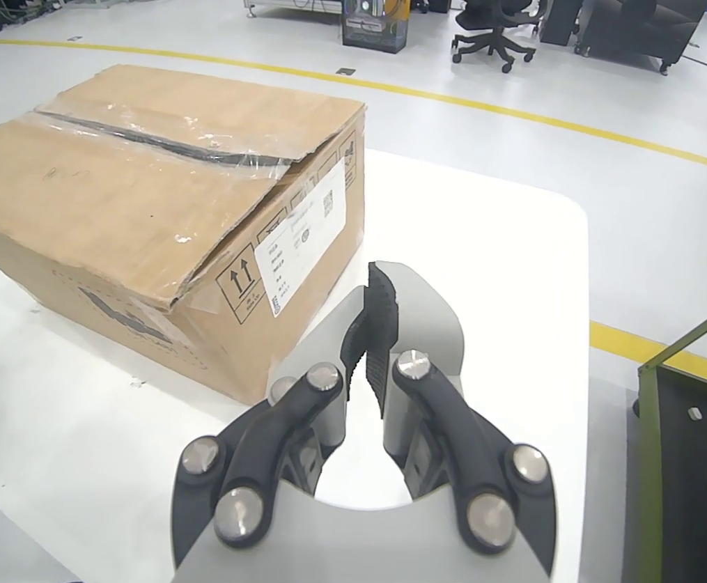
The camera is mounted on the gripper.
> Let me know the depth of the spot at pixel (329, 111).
10.0 in
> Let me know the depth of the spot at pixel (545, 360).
10.9 in
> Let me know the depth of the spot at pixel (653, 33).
85.4 in
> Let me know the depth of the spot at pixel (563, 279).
12.9 in
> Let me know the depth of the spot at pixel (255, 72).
85.6 in
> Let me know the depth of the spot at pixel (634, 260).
43.5 in
